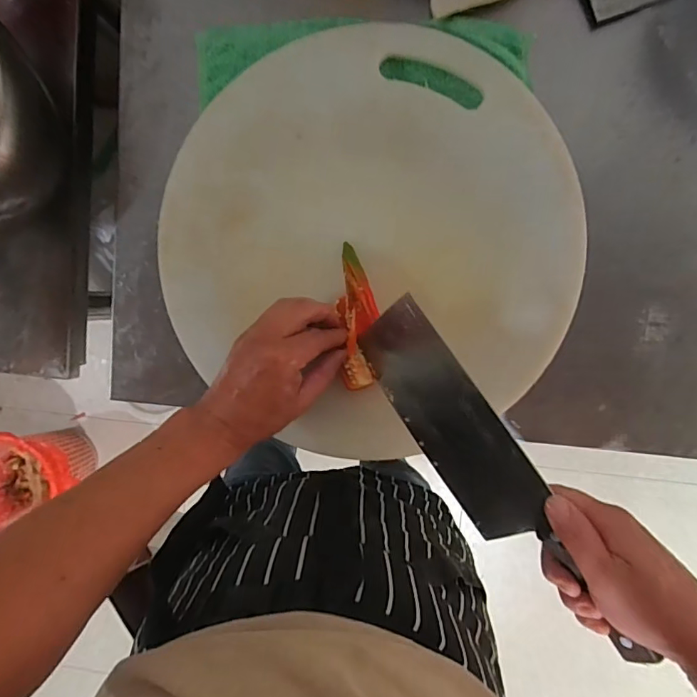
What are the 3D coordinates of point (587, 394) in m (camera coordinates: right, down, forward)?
(0.217, 0.042, 0.437)

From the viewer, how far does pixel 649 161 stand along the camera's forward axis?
41.4 cm

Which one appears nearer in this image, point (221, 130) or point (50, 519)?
point (50, 519)

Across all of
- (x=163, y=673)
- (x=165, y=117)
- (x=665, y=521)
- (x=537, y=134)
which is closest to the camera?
(x=163, y=673)

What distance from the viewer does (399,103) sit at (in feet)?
1.40

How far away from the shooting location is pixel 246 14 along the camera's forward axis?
17.42 inches

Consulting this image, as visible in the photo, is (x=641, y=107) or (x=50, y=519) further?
(x=641, y=107)

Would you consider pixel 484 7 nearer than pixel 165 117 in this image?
Yes

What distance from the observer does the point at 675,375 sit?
427 mm

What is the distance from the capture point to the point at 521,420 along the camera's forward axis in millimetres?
446

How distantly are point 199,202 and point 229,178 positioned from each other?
35mm

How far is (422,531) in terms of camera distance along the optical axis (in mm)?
498

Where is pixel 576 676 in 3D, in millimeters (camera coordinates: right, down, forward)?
(642, 926, 1360)

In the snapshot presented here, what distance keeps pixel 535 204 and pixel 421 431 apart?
218mm

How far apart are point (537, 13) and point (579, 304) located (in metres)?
0.25

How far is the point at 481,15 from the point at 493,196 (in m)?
0.15

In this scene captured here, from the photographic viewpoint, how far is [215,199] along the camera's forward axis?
0.43m

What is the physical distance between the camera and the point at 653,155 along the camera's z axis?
413 millimetres

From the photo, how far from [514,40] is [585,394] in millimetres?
315

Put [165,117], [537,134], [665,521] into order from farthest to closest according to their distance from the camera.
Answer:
[665,521] > [165,117] > [537,134]

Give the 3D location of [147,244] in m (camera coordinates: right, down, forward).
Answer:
(-0.196, -0.102, 0.471)

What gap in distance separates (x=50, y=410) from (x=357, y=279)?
1352 mm

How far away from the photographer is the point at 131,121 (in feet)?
1.51
